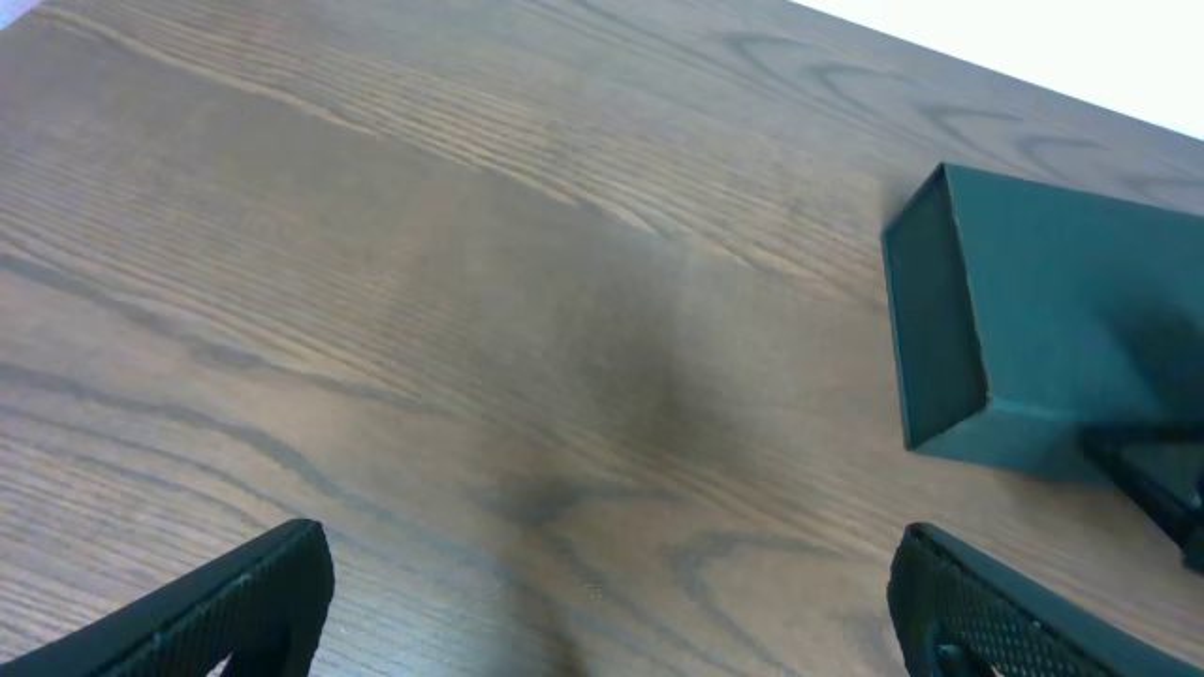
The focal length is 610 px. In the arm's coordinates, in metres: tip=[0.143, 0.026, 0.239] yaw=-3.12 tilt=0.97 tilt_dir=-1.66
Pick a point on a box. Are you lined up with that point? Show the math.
Box: pixel (1046, 275)
Where the gripper would land, going straight down: (527, 637)
Offset right in the image ~ 0.295 m
Offset up in the image ~ 0.197 m
Image right, in the arm's axes = (cos(yaw), sin(yaw)) = (cos(-3.12), sin(-3.12)) = (-1.000, -0.022)
Image up, in the arm's axes = (-sin(yaw), cos(yaw)) = (0.022, -1.000)
Move = offset right * image right + offset up * image up = 0.295 * (-1.000, -0.022) + 0.197 * (0.022, -1.000) = (-0.291, -0.203) m
Goal = tip + move = (0.143, 0.026) + (-0.291, -0.203) = (-0.148, -0.177) m
Distance to move = sqrt((-0.291)**2 + (-0.203)**2) = 0.355 m
Lined up (within 0.02 m)? 0.355 >= 0.02, so no
